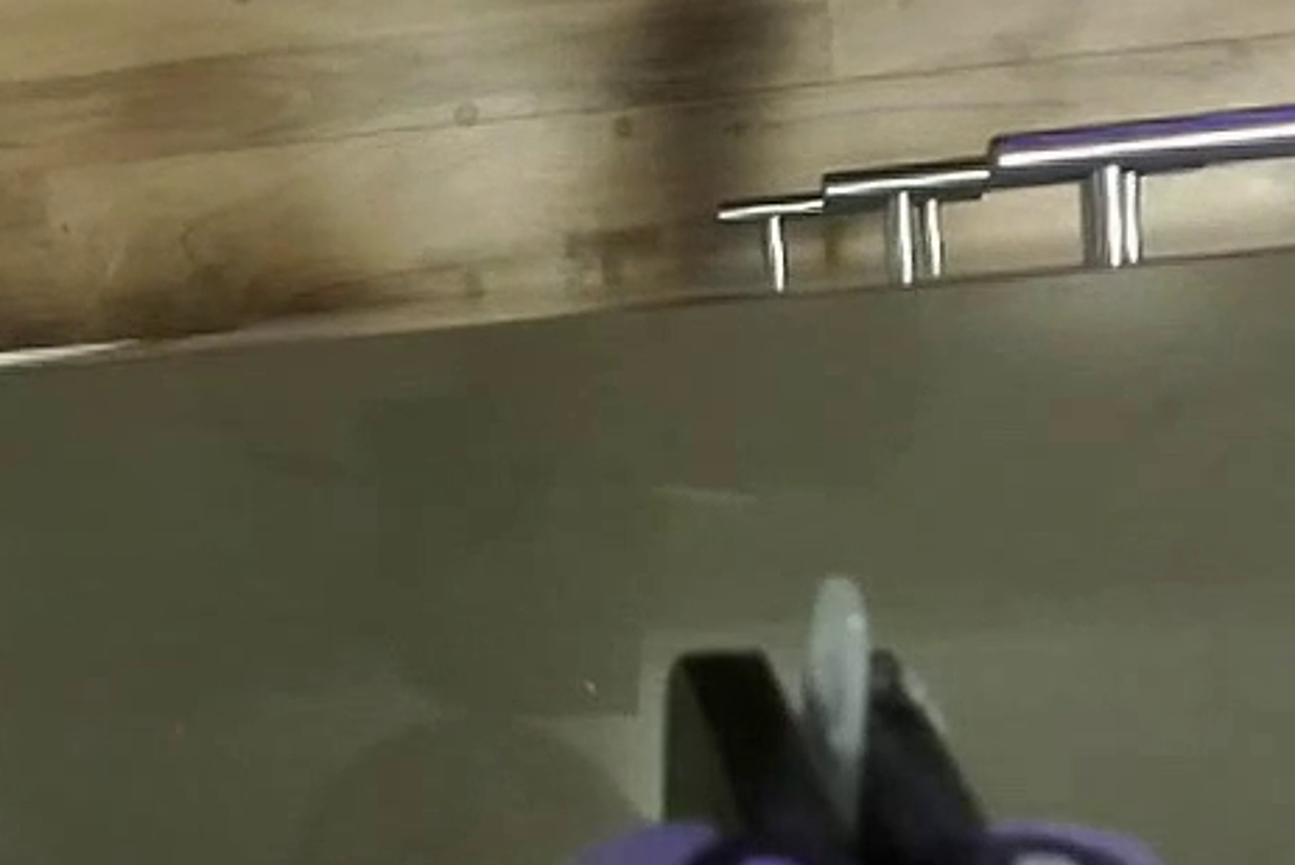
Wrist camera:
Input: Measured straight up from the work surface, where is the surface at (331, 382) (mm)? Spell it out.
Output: Zero millimetres.
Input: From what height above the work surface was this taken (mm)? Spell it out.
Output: Three hundred sixty millimetres.
